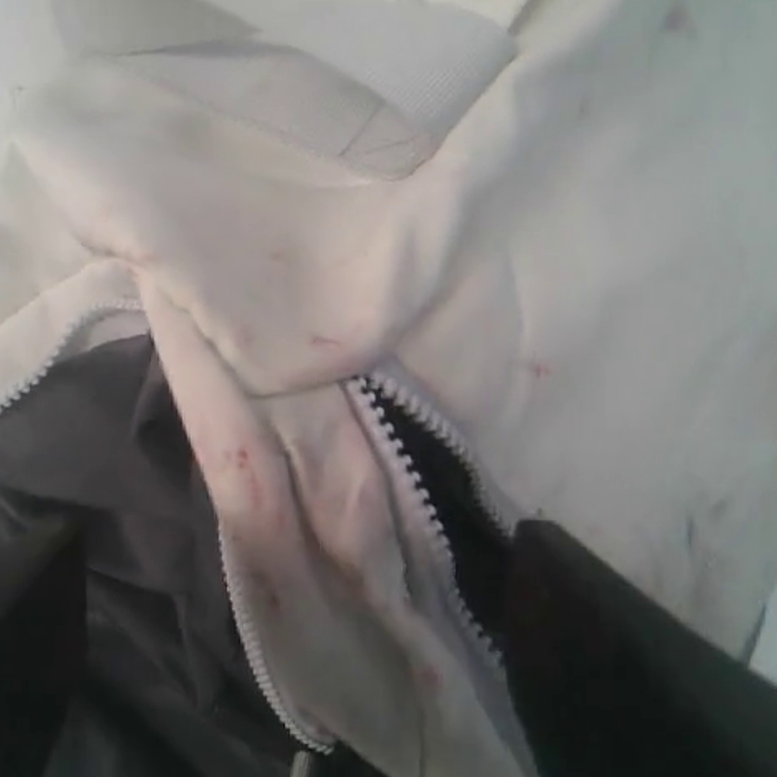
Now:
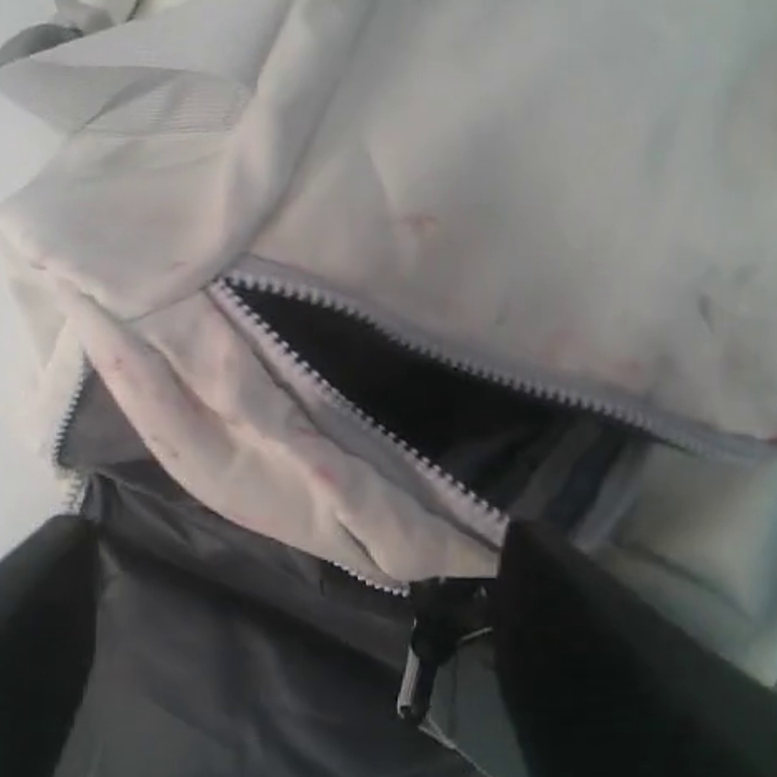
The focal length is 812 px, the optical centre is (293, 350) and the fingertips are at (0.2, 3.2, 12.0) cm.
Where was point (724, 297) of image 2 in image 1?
[705, 527]
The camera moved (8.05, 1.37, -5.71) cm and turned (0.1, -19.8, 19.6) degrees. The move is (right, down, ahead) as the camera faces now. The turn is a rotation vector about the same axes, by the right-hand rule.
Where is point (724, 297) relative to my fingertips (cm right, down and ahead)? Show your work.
In image 1: (705, 527)
Lens distortion: small
With the camera's turn undone = (705, 527) rotated by (-0.1, 19.8, -19.6) degrees = (1204, 331)
Disparity in x = 1204 - 724 = 480 px
Pixels from centre = 1204 - 293 = 911 px
Depth = (focal length · move right - pixels from centre · move ahead) / disparity = (812 · 8.05 - 911 · (-5.71)) / 480 = (6536.6 - (-5201.81)) / 480 = 11738.41 / 480 = 24.5 cm
Right of the camera ≈ 12.9 cm
Down from the camera ≈ -1.6 cm
From the fingertips = (right, down, depth) - fingertips = (12.9, -1.6, 24.5) - (0.2, 3.2, 12.0) = (12.7, -4.8, 12.5) cm
Is that point where the fingertips would close? no
